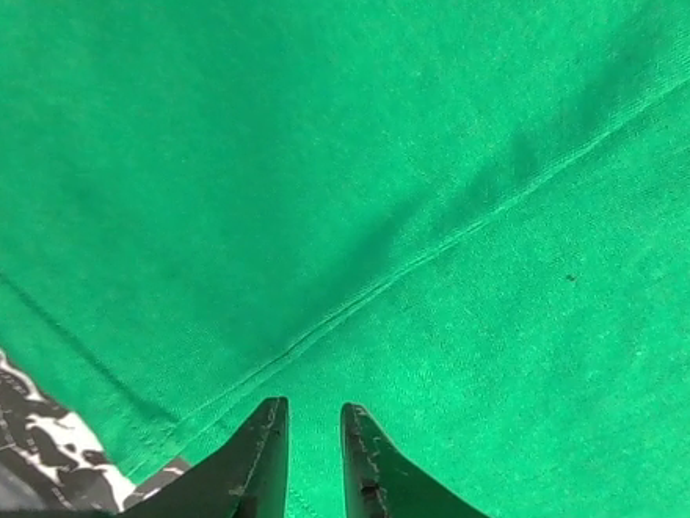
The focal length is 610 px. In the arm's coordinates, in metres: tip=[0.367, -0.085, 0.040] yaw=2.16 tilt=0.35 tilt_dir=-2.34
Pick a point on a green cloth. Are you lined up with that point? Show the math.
Green cloth: at (496, 203)
Going straight down, the gripper lands at: (323, 358)
Offset right in the image ≈ 0.039 m
Offset up in the image ≈ 0.048 m
Image right, in the arm's axes = (cos(yaw), sin(yaw)) = (cos(2.16), sin(2.16)) = (-0.556, 0.831)
Image up, in the arm's axes = (-sin(yaw), cos(yaw)) = (-0.831, -0.556)
Move = offset right × image right + offset up × image up = 0.039 × (-0.556, 0.831) + 0.048 × (-0.831, -0.556) = (-0.062, 0.006) m
Goal = tip + move = (0.367, -0.085) + (-0.062, 0.006) = (0.305, -0.079) m
Distance to move = √((-0.062)² + 0.006²) = 0.062 m
Lined up (within 0.02 m)? 0.062 ≥ 0.02, so no
